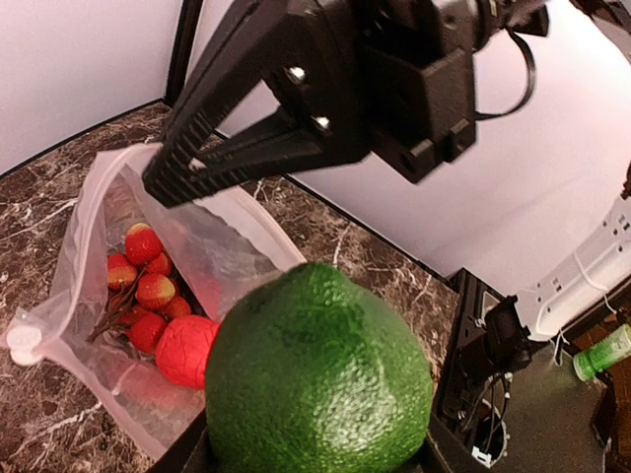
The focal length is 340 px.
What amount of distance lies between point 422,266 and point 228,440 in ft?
1.940

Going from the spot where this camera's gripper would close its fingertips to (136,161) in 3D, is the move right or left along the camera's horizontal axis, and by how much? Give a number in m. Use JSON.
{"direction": "left", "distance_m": 0.060}

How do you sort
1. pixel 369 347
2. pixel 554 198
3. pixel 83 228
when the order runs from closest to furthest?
1. pixel 369 347
2. pixel 83 228
3. pixel 554 198

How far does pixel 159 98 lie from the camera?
66.0cm

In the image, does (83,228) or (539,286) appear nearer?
(83,228)

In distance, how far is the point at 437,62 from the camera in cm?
7.5

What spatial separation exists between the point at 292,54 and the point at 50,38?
51.7 centimetres

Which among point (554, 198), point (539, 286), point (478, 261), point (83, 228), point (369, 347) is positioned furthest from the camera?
point (478, 261)

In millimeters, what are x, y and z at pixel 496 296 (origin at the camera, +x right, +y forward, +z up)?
(379, 598, -117)

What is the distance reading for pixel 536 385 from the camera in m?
0.476

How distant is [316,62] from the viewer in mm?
88

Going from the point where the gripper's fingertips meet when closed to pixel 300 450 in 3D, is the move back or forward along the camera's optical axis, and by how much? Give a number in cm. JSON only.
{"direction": "back", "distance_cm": 3.7}

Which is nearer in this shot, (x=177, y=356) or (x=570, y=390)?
(x=177, y=356)

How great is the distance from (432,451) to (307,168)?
0.099 m

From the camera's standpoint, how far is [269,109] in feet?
2.085

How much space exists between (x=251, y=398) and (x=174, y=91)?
29.71 inches

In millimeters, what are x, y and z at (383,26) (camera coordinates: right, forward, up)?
(21, 81, 60)

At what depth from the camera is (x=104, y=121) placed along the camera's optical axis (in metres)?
0.554

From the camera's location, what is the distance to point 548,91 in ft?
1.277

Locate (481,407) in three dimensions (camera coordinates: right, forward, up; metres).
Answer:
(0.255, 0.407, -0.248)

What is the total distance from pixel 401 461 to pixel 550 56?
55.2 centimetres

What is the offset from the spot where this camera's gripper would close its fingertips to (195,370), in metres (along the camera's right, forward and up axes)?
(-0.089, 0.149, -0.049)

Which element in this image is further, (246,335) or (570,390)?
(570,390)

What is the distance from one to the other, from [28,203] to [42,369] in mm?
246

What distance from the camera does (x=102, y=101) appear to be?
0.518 m

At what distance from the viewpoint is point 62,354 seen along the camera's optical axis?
97mm

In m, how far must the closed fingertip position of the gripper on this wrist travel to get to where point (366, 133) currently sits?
0.095
